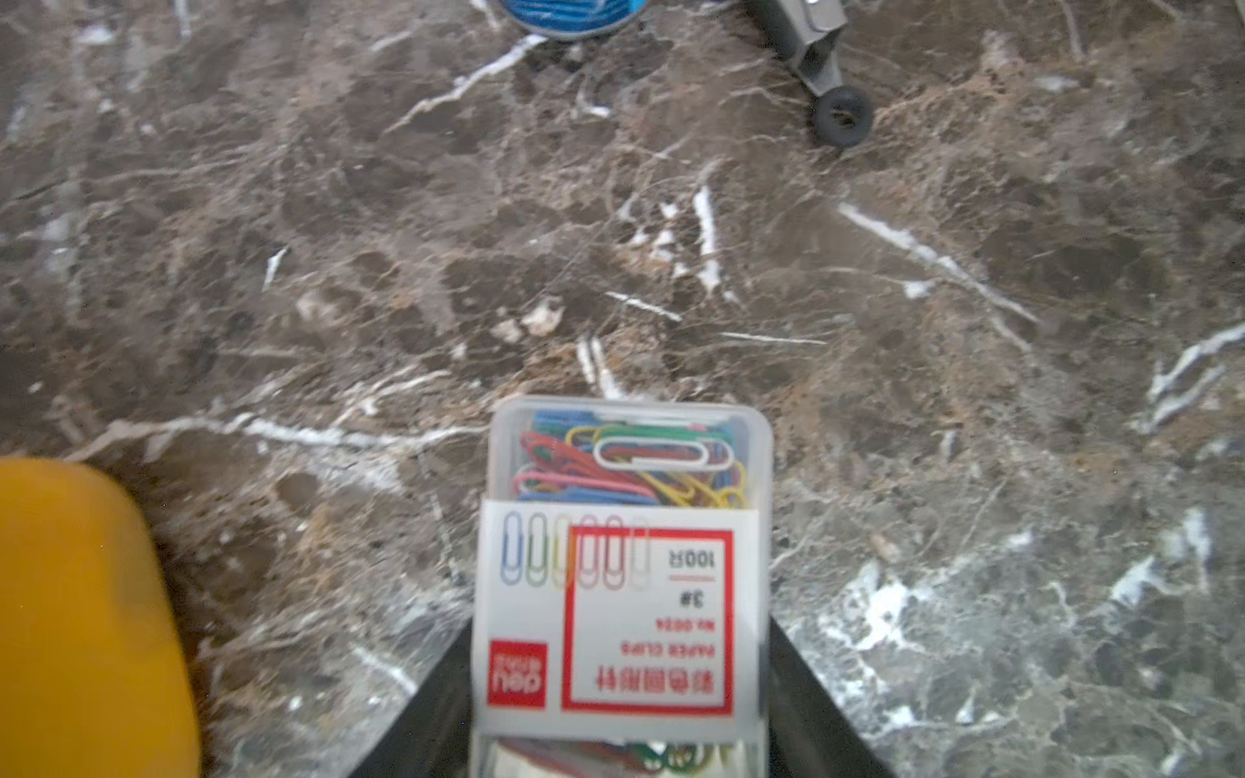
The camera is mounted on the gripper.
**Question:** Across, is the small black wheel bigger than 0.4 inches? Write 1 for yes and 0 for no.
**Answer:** 1

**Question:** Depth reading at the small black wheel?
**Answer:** about 6.8 inches

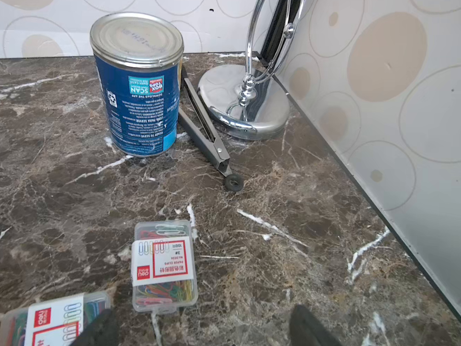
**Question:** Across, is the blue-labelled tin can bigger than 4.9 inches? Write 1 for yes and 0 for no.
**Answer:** 0

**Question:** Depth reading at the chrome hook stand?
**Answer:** about 13.6 inches

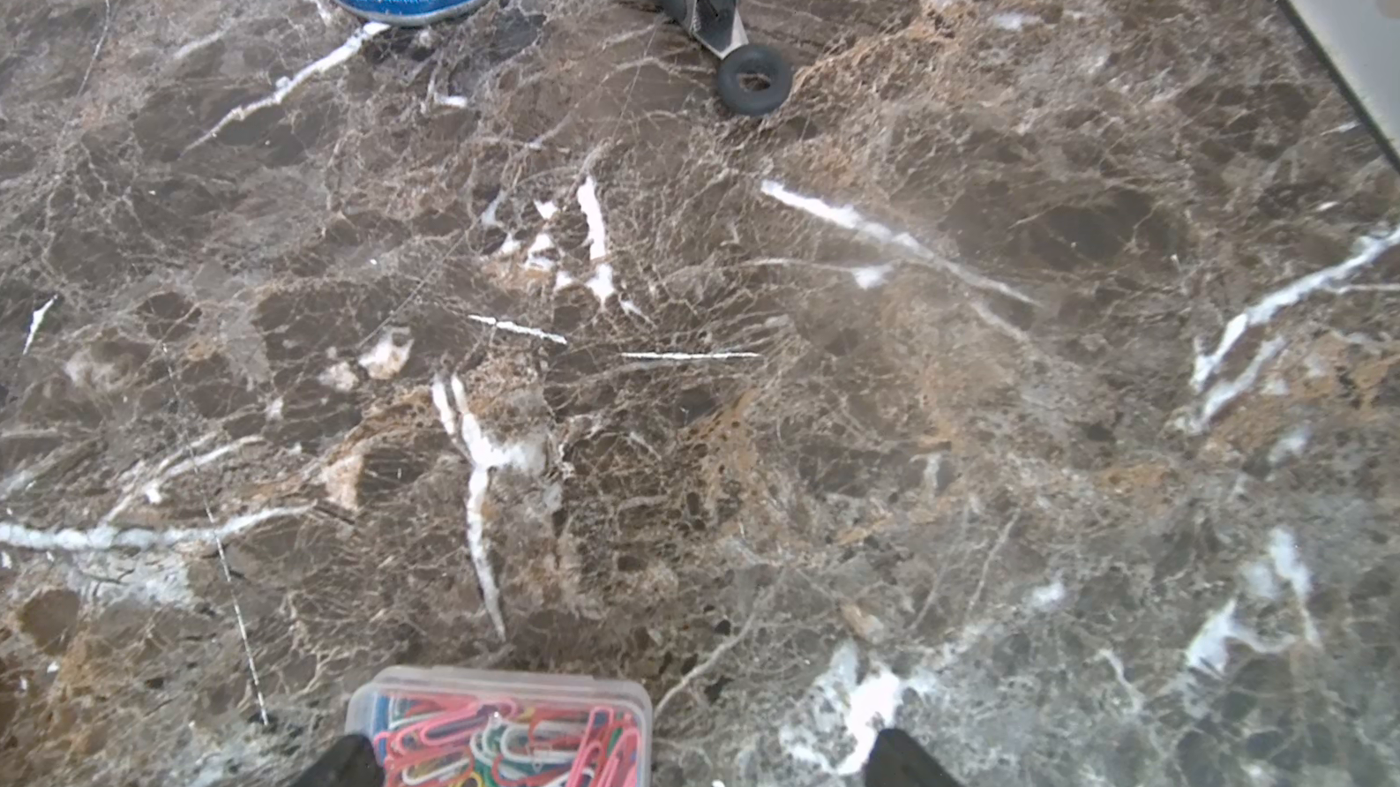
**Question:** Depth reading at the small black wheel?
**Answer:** about 7.4 inches

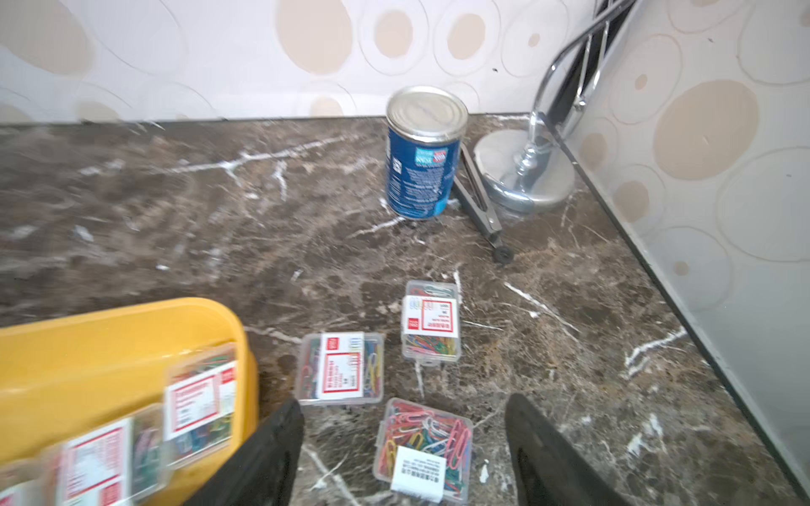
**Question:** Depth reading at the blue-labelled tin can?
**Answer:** about 11.2 inches

